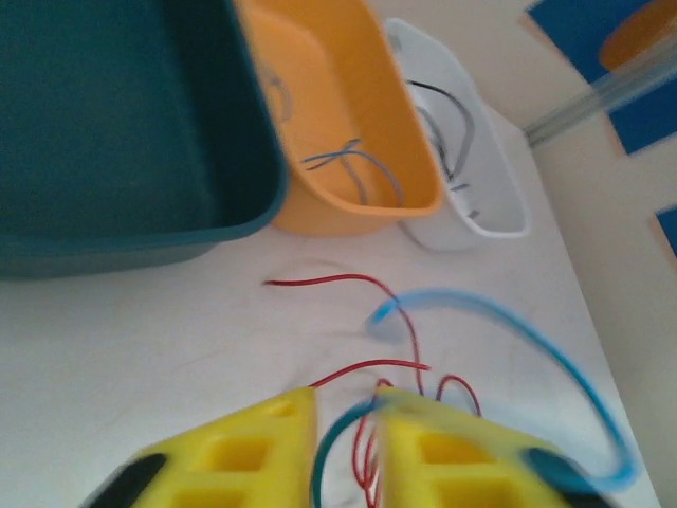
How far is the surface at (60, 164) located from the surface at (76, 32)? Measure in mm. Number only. 93
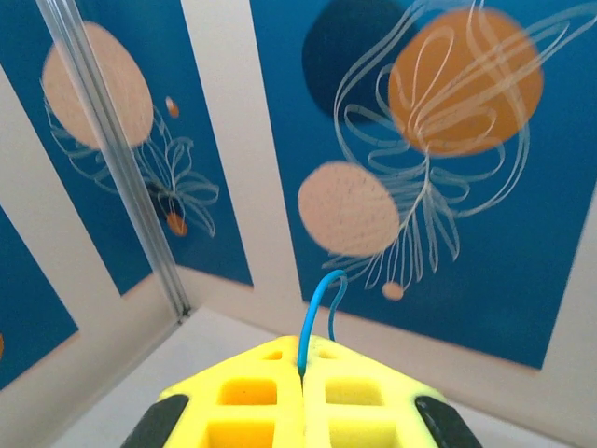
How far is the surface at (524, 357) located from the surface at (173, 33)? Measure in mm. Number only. 739
